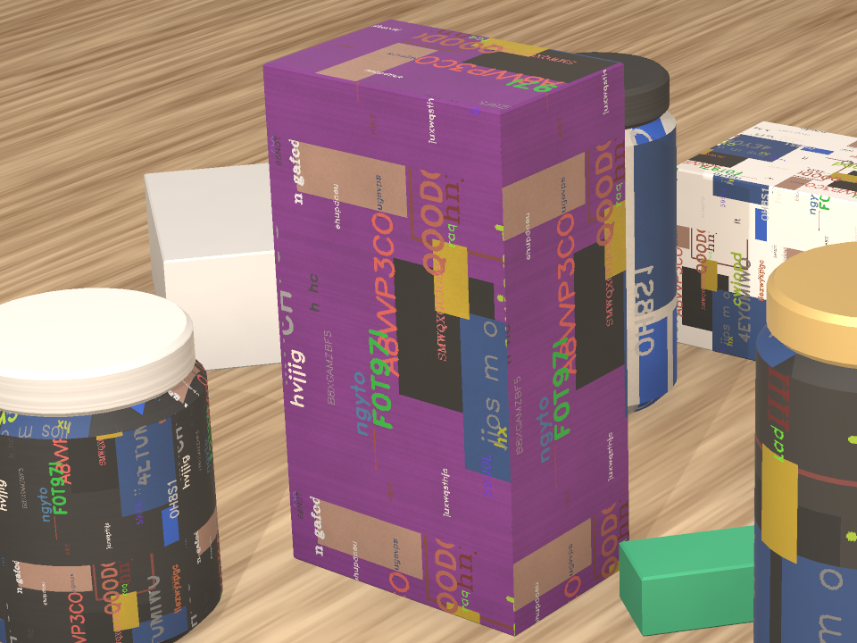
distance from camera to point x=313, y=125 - 84.3 centimeters
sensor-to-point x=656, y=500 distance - 94.6 centimeters
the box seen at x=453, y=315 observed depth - 83.0 centimeters
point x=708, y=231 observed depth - 105.3 centimeters
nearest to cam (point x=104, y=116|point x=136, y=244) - Point x=136, y=244
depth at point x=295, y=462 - 89.8 centimeters
